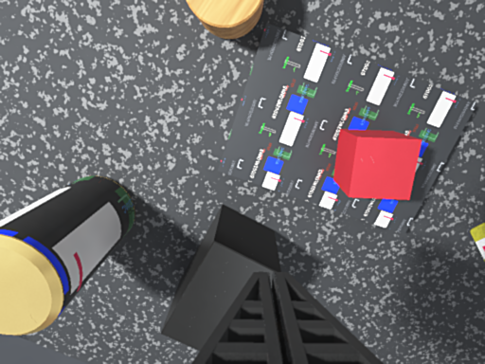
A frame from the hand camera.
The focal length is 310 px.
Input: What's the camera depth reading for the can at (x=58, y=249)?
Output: The can at (x=58, y=249) sits about 17.8 centimetres away.
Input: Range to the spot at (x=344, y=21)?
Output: Somewhere near 23.6 centimetres.
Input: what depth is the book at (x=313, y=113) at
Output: It's 24.4 centimetres away.
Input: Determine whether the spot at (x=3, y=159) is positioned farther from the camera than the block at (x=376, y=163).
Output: yes
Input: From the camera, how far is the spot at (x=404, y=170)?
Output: The camera is 21.2 centimetres from the spot at (x=404, y=170).
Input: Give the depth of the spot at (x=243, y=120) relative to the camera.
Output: The spot at (x=243, y=120) sits about 24.7 centimetres away.
